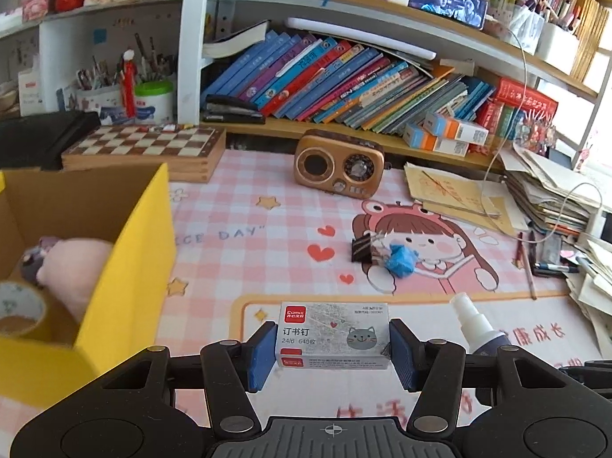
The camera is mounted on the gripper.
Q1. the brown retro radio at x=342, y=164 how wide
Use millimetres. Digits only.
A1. 90

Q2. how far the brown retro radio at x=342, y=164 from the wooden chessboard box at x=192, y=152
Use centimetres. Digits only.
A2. 23.4

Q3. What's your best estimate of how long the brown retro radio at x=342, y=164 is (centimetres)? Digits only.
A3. 13.7

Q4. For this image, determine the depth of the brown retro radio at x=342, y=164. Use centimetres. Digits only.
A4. 49.3

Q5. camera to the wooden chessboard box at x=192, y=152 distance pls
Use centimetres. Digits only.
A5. 46.1

